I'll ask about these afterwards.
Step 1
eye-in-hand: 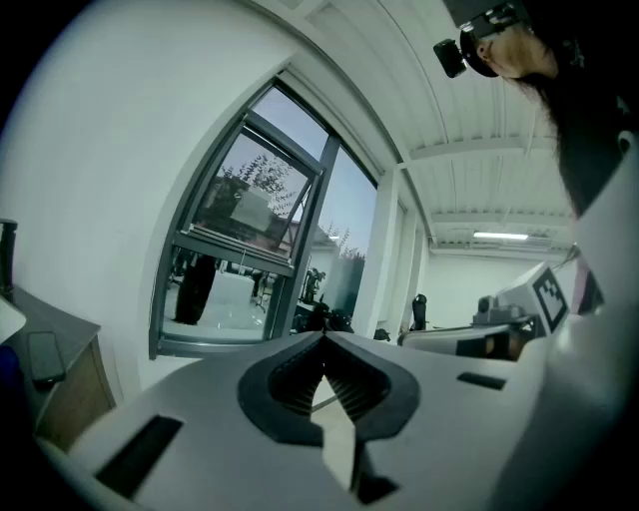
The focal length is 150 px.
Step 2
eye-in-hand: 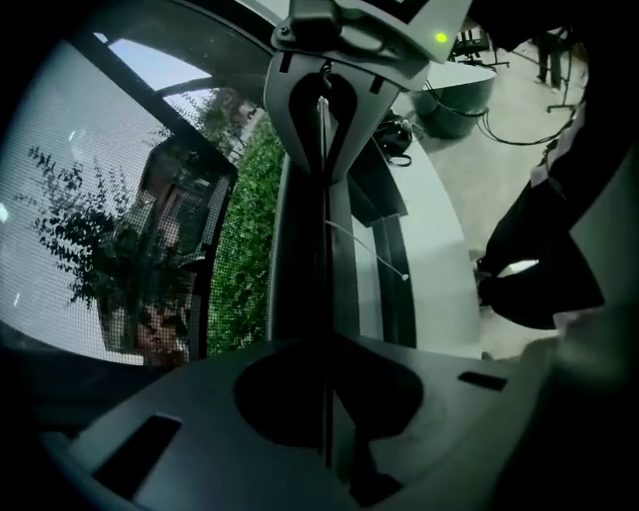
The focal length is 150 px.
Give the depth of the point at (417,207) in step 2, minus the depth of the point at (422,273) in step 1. -215 centimeters
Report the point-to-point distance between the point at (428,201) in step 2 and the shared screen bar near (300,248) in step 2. about 78 centimeters
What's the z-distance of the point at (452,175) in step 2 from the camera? about 83 centimeters
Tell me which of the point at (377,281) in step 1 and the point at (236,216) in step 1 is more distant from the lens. the point at (377,281) in step 1
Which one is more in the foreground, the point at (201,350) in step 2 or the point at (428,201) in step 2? the point at (201,350) in step 2
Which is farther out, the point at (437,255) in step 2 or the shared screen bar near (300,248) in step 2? the point at (437,255) in step 2
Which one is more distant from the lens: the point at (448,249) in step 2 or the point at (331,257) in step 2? the point at (448,249) in step 2
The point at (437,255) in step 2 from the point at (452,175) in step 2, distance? about 80 centimeters
